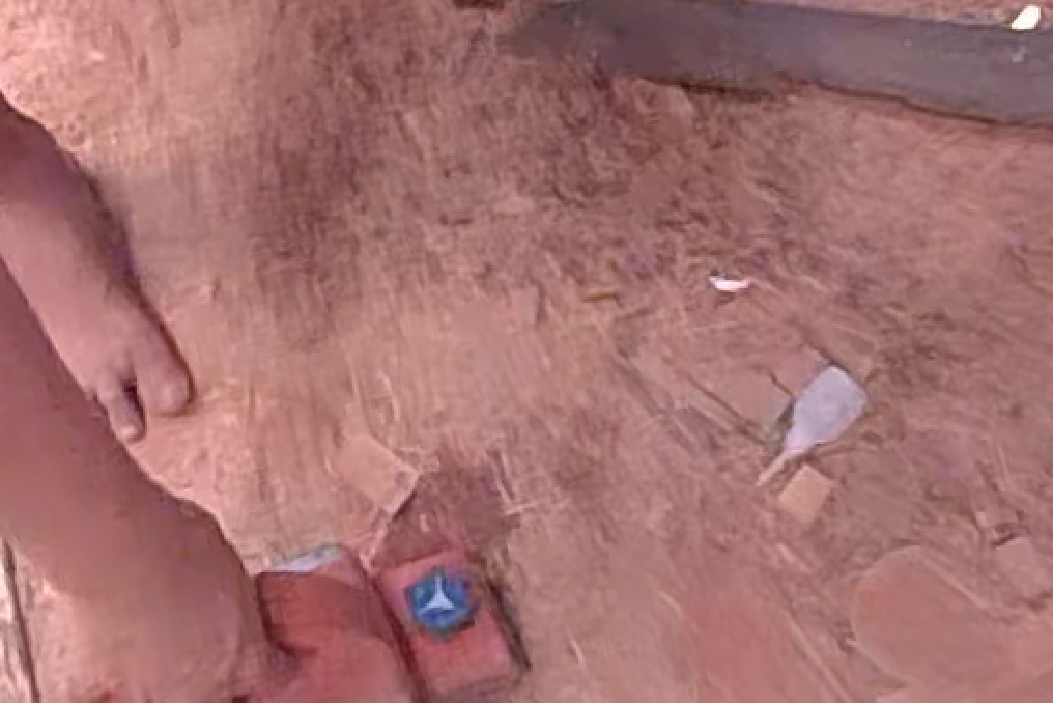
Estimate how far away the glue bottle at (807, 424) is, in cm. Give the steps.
Endpoints: (856, 378), (760, 481)
Real size ≈ 9.4 cm
Size in the image = √((856 - 760)² + (481 - 378)²) = 141 px
Focal length ≈ 1240 px
Depth = focal length · real size / size in the image = 1240 · 9.4 / 141 = 82.7 cm
